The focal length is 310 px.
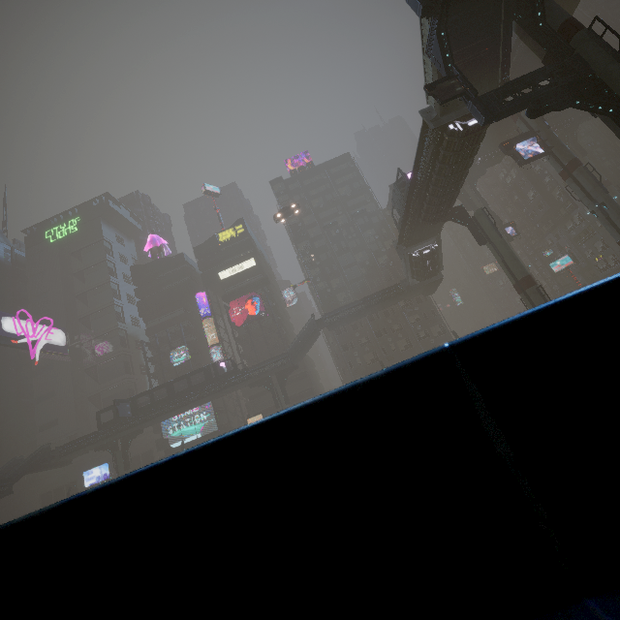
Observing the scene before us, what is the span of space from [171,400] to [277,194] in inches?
1707

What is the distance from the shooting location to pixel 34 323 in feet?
202

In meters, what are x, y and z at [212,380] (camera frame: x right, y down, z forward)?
(-13.97, 10.07, 44.47)

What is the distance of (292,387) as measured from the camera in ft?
172

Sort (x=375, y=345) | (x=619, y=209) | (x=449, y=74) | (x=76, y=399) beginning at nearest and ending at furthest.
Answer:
(x=449, y=74), (x=619, y=209), (x=375, y=345), (x=76, y=399)

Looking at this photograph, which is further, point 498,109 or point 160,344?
point 160,344

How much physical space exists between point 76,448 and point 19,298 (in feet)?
183

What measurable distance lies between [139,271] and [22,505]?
5114 centimetres

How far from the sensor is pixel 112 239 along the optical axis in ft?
256

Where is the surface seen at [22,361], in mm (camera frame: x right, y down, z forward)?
(-67002, 12090, 72312)

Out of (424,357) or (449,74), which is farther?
(449,74)

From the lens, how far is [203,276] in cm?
6159

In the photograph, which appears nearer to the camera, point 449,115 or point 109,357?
point 449,115

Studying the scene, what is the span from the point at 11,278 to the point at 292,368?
82209 millimetres

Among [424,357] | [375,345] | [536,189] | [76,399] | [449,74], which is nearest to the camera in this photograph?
[424,357]

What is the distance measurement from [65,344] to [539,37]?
85242mm

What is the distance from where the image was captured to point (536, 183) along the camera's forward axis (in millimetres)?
59719

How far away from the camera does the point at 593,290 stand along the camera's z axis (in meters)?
0.50

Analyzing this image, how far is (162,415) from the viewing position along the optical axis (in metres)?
44.7

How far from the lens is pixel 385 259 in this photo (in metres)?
55.6

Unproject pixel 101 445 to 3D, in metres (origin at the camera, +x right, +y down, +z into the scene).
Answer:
(-32.05, 20.75, 47.59)

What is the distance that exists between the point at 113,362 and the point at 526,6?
76743 mm

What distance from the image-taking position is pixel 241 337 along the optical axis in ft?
189
